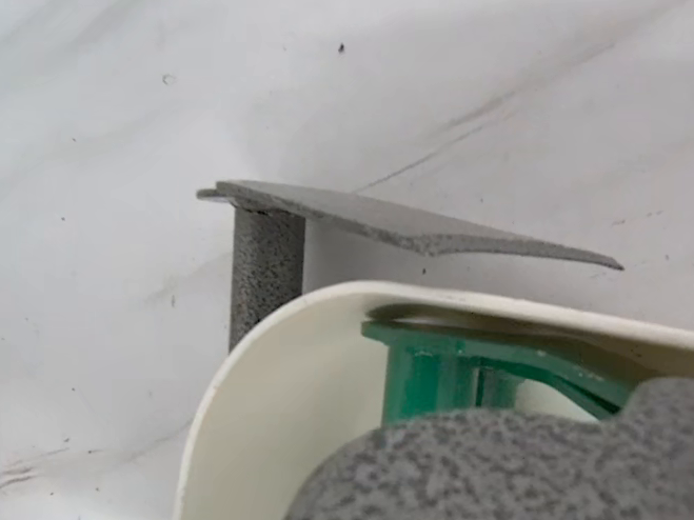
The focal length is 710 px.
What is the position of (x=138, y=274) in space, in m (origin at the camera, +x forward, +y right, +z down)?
(0.303, -0.081, 0.008)

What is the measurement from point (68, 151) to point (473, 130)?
0.612ft

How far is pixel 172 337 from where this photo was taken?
11.44 inches

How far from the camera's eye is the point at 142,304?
0.988ft

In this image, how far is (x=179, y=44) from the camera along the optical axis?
301mm

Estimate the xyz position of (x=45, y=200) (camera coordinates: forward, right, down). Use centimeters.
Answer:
(33.8, -12.6, -2.1)

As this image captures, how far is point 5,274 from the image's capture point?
1.145 ft

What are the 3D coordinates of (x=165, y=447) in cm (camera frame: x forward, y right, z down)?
(28.8, -7.0, 7.1)

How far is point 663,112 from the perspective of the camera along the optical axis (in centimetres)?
19.4

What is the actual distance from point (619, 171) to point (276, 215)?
104 millimetres

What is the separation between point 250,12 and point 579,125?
13.4cm

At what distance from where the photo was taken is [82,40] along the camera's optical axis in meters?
0.33

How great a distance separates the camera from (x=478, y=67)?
0.23m

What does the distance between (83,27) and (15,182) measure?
71mm

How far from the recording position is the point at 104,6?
1.070 ft

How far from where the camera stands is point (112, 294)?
311mm
